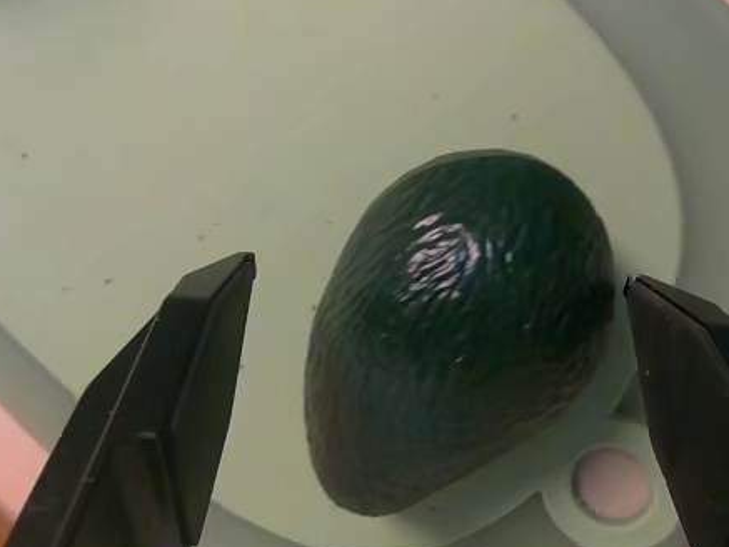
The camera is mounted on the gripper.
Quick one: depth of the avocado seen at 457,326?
About 117 millimetres.
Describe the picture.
A shiny, dark green avocado lies on a pale, speckled surface with a black gripper finger on either side and a round pinkish hole at the lower right.
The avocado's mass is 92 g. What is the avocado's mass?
The avocado's mass is 92 g.
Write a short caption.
A dark green avocado rests on a pale surface between two black gripper fingers.
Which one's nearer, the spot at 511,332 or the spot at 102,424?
The spot at 102,424.
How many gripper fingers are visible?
Two gripper fingers are visible.
